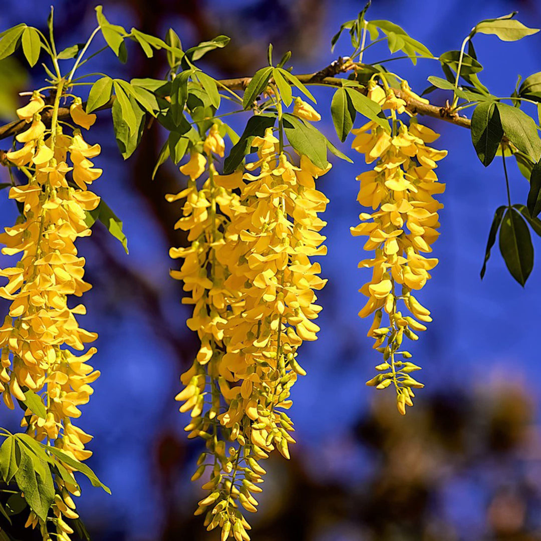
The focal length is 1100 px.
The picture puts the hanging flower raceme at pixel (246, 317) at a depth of 60 cm.
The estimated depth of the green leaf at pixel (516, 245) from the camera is 74 cm.
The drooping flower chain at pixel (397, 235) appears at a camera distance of 61 cm.
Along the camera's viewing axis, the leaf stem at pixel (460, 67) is 65 cm out.
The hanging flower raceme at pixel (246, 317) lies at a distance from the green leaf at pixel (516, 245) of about 23 cm.
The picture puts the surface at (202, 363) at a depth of 66 cm.
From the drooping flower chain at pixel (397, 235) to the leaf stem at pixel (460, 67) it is 12 cm.
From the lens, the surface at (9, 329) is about 60 cm away.
